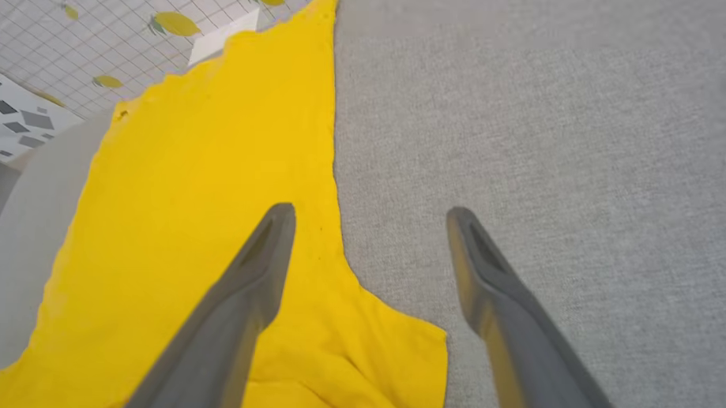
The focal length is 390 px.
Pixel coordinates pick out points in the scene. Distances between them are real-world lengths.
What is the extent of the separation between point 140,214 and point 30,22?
0.962 m

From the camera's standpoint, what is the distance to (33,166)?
23.21 inches

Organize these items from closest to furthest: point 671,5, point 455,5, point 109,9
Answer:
point 671,5 → point 455,5 → point 109,9

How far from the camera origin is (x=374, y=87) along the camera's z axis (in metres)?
0.304

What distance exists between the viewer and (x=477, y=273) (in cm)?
8.3

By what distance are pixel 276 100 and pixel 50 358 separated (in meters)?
0.310

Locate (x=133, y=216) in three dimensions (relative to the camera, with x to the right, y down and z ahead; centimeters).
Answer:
(-22.5, 1.2, 37.9)

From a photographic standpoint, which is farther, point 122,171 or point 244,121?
point 122,171

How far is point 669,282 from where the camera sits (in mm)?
180

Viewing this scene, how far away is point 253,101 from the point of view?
0.368 meters

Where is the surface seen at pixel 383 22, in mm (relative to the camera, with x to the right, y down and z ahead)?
(19, -161, 337)

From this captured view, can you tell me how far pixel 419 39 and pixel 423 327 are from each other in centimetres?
21.7

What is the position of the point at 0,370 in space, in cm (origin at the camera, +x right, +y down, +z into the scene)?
(-35.2, 16.3, 36.9)

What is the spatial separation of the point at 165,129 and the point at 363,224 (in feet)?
0.943

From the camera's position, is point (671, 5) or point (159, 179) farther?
point (159, 179)

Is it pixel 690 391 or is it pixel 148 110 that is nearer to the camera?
pixel 690 391

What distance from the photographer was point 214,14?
94.3 cm

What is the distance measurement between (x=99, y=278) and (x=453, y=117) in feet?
1.147

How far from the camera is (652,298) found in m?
0.182

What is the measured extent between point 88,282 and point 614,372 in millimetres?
420

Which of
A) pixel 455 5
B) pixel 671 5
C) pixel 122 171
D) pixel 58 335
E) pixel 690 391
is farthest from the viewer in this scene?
pixel 122 171

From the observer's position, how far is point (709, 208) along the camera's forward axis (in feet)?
0.599

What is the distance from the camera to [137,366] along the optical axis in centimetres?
29.7
